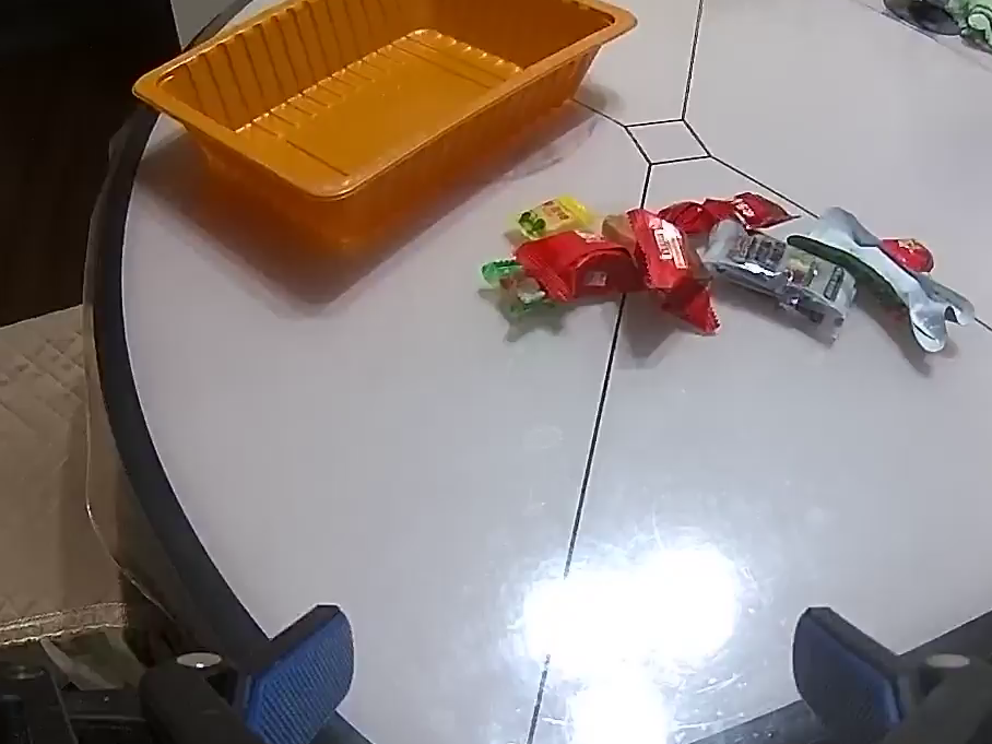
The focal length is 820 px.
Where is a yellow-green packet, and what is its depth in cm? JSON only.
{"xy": [555, 214], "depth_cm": 46.2}
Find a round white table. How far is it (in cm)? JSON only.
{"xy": [812, 429], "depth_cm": 40.6}
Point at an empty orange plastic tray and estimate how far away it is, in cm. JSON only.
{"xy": [387, 90], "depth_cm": 54.8}
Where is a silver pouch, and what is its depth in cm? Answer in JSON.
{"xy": [894, 275], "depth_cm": 44.1}
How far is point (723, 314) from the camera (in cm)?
44.5
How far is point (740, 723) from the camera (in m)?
0.317
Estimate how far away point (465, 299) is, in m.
0.439
